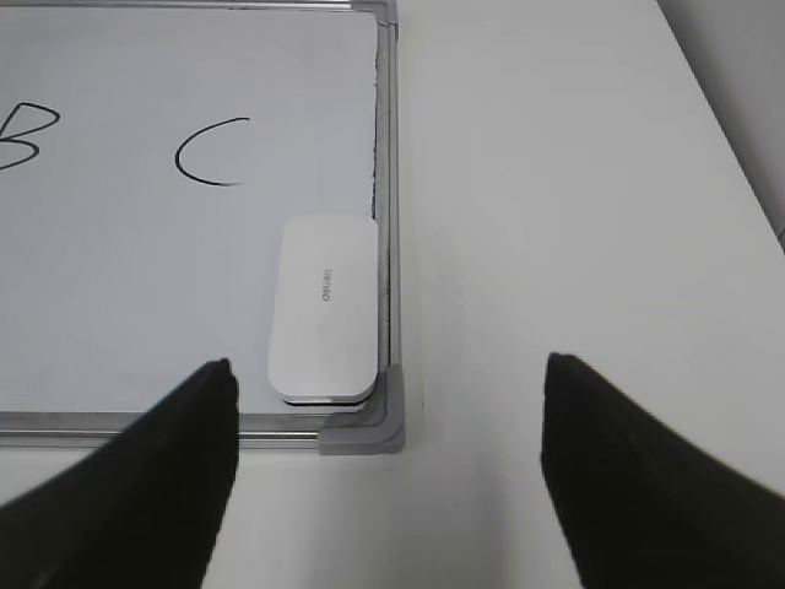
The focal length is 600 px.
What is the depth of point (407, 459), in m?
0.332
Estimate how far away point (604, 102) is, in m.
0.523
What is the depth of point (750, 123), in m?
0.500
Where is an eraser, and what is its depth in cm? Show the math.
Position in the image: (325, 311)
Endpoints: (273, 309), (377, 310)
Apparent span = √((377 - 273)² + (310 - 309)²) = 104 px
Real span ≈ 6.1 cm
Distance from the camera = focal length × real span / apparent span = 600 × 6.1 / 104 = 35.2 cm
